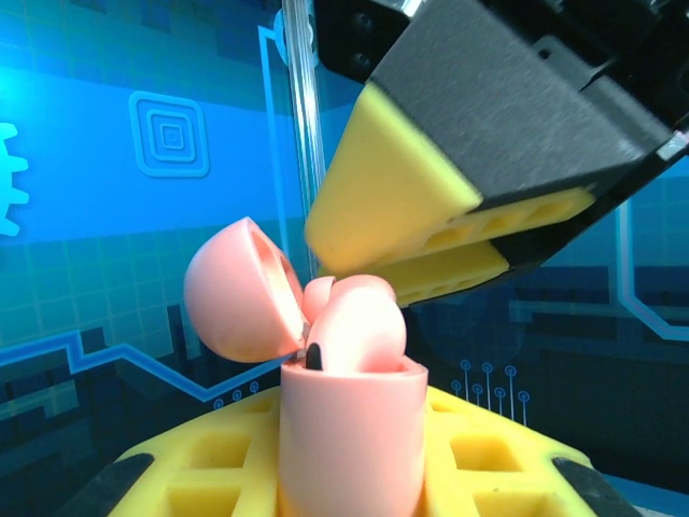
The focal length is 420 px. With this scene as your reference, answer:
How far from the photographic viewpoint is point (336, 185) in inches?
3.67

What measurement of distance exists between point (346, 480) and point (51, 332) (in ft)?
1.78

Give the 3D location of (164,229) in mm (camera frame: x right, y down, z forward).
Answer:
(-254, -39, 588)

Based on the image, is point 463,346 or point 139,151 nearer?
point 139,151

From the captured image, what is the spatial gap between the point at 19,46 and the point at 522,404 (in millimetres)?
810

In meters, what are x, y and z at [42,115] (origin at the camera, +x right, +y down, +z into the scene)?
(-0.345, -0.162, 0.474)

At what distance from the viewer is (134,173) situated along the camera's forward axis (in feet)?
1.82

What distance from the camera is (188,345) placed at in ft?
2.01

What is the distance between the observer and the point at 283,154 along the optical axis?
0.78m

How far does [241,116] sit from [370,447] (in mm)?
725

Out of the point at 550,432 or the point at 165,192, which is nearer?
the point at 165,192

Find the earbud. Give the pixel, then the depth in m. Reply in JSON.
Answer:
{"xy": [361, 321], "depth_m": 0.062}

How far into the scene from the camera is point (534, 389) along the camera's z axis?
2.090 feet

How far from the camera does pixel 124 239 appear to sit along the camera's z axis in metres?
0.54

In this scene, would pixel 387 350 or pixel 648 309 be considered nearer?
pixel 387 350

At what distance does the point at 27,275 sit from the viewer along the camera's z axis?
18.03 inches

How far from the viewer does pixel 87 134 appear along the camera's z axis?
0.51 m

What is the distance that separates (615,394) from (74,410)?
69.7 cm
